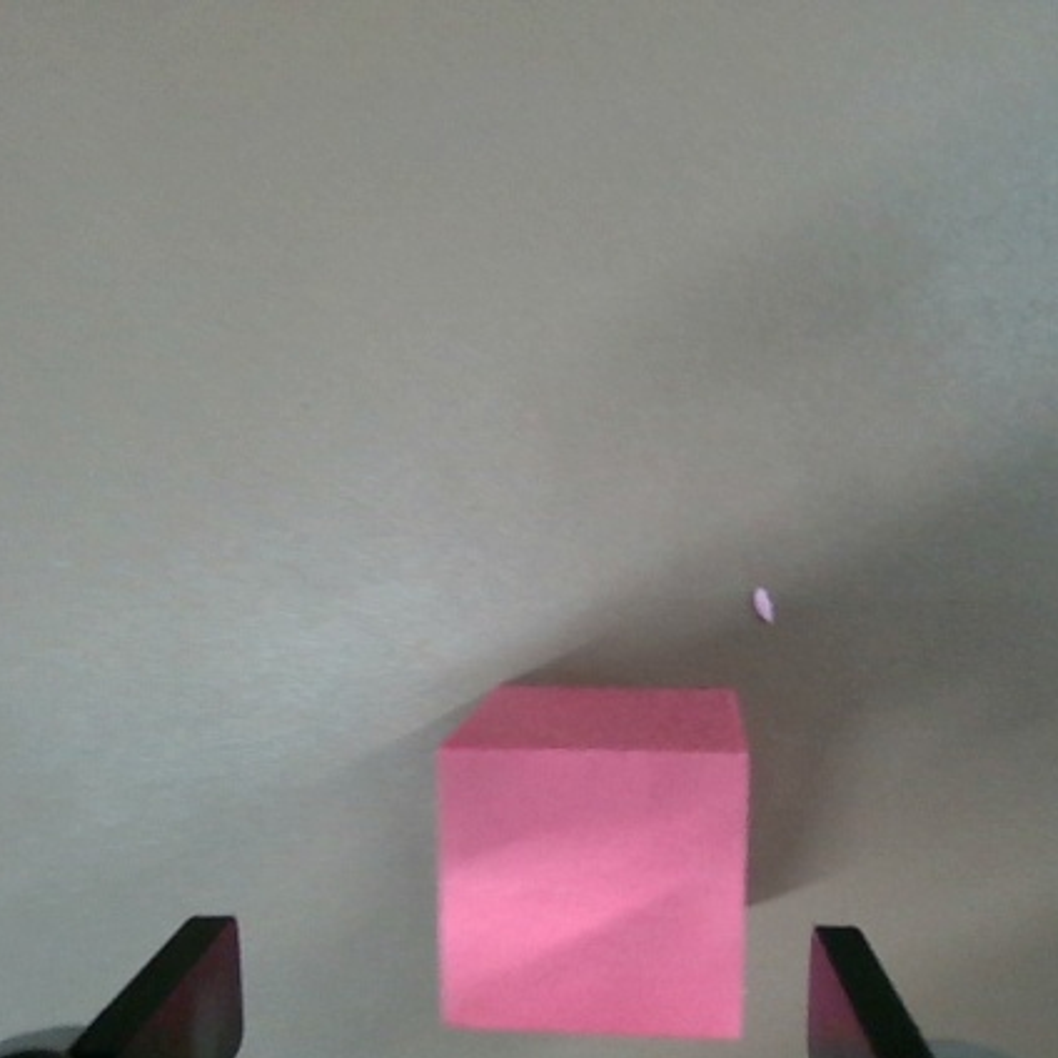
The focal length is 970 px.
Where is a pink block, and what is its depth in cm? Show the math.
Location: (592, 804)
Endpoints: (441, 859), (745, 864)
Size in pixels = √((745 - 441)² + (864 - 859)²) = 304 px
True size ≈ 6.0 cm
Depth = focal length · true size / size in pixels = 970 · 6.0 / 304 = 19.1 cm
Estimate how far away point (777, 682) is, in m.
0.24
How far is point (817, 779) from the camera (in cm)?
24.3
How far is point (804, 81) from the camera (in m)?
0.22
